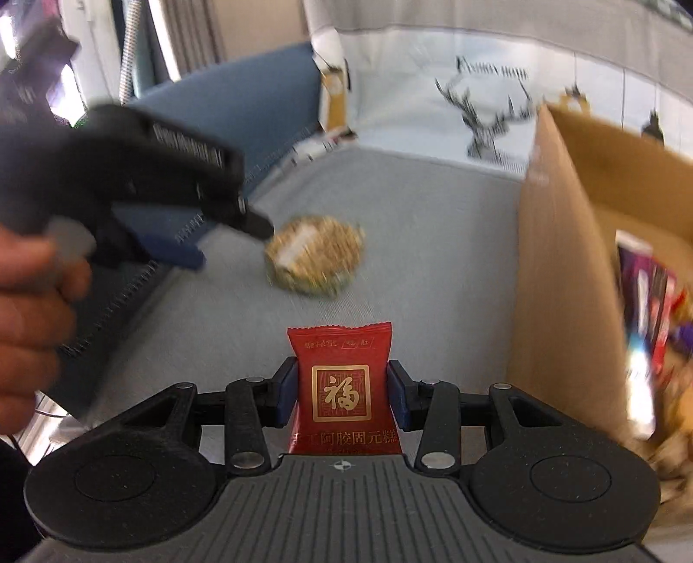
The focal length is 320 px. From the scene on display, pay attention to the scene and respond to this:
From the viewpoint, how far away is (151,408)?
0.073 metres

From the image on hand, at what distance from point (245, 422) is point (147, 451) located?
25 millimetres

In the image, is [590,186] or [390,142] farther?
[390,142]

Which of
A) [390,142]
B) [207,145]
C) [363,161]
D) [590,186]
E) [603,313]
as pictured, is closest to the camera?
[603,313]

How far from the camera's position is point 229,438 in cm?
6.3

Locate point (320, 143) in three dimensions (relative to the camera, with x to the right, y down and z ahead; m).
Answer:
(-0.036, -0.231, 0.471)

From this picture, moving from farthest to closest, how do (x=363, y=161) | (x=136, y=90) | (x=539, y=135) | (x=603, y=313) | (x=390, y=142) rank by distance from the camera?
(x=136, y=90) > (x=390, y=142) > (x=363, y=161) > (x=539, y=135) > (x=603, y=313)

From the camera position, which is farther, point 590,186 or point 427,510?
point 590,186

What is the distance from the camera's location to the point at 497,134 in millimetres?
438

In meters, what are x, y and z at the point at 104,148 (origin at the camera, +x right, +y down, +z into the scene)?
(-0.084, -0.050, 0.083)

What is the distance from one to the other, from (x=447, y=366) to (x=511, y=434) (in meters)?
0.153

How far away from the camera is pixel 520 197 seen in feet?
1.056

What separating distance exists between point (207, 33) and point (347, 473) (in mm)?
1061

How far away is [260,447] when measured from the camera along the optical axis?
0.200 feet

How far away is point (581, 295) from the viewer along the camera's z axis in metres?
0.102

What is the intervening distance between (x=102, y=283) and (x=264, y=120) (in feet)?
0.876

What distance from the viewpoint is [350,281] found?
0.268 m

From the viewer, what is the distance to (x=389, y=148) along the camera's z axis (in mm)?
451

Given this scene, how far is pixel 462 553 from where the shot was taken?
33mm

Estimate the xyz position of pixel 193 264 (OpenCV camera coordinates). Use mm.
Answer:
(-115, -20, 228)

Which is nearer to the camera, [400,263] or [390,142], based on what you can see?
[400,263]

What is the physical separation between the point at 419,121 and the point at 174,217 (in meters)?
0.408

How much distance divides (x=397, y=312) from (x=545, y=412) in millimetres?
176
